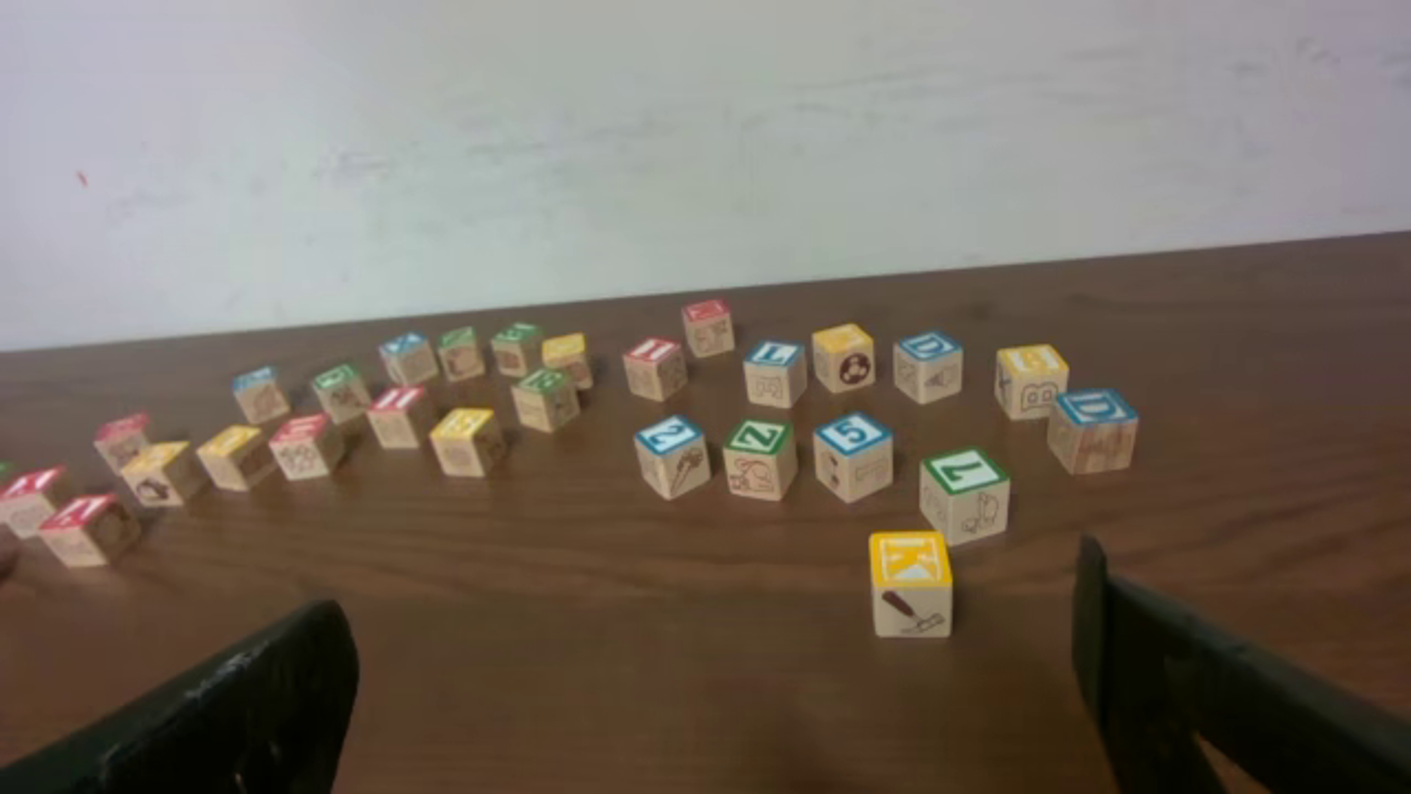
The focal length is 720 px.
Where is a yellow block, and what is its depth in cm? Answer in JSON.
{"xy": [909, 559], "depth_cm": 29.0}
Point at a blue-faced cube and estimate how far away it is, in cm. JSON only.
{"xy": [1094, 417], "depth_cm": 34.8}
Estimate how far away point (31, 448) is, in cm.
57.3
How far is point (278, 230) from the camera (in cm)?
66.6
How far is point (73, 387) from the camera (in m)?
0.67
